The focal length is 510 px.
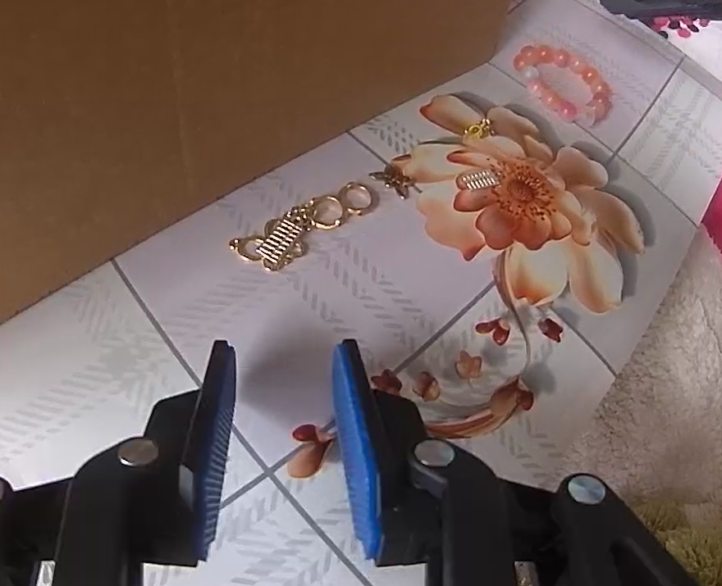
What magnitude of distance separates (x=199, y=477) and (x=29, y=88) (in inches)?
3.17

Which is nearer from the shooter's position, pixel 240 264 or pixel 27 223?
pixel 27 223

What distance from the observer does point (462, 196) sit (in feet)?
0.575

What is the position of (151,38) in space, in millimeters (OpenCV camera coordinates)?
(-44, -54, 91)

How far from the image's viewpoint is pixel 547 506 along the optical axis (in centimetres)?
7.6

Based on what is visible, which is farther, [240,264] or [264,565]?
[240,264]

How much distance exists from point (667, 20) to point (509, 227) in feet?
0.839

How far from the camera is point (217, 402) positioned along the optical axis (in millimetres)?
96

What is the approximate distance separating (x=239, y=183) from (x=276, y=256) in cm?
2.9

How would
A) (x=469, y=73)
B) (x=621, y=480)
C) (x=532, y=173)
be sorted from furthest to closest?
(x=469, y=73) > (x=532, y=173) > (x=621, y=480)

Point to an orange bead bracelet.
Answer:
[564,88]

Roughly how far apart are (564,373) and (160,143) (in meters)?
0.134

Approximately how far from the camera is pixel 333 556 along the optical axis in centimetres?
11.0

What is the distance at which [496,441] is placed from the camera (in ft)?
0.431

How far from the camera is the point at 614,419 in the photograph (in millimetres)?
140

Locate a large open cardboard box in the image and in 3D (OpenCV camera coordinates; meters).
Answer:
[80, 56], at (-0.055, -0.047, 0.081)

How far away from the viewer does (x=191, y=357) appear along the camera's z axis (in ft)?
0.424

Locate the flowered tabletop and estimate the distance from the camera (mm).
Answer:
(359,285), 150 mm

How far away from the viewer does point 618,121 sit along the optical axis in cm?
21.5

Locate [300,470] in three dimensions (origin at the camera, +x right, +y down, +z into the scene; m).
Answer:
(-0.014, 0.044, 0.120)
